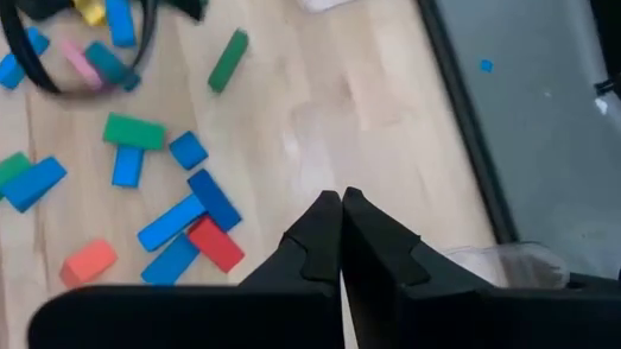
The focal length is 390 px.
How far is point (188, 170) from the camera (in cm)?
44.0
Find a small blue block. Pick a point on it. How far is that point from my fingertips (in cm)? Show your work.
Where the fingertips would meet: at (343, 204), depth ≈ 10.9 cm
Small blue block: at (183, 213), depth ≈ 41.6 cm
Forward = object depth − fingertip depth = 41.6 − 10.9 = 30.7 cm
Right of the fingertips ≈ -14.4 cm
Down from the fingertips ≈ 6.2 cm
Straight-line distance = √(forward² + right² + down²) = √(30.7² + (-14.4)² + 6.2²) = 34.5 cm
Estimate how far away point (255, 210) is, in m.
0.434
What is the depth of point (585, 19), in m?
1.424
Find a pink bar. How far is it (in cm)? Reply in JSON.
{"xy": [70, 50], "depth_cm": 44.2}
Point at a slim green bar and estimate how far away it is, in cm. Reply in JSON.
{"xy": [128, 131], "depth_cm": 41.7}
